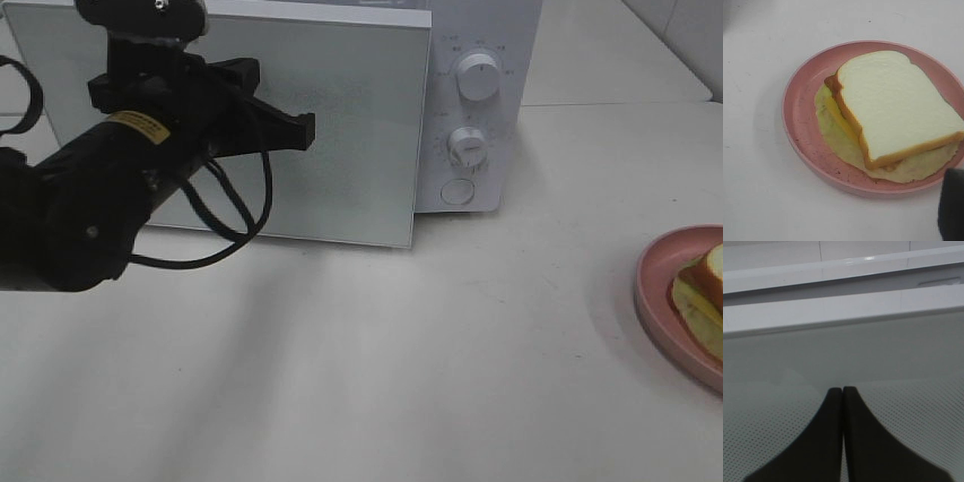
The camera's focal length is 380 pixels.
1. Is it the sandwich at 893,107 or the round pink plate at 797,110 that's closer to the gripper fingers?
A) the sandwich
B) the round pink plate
A) the sandwich
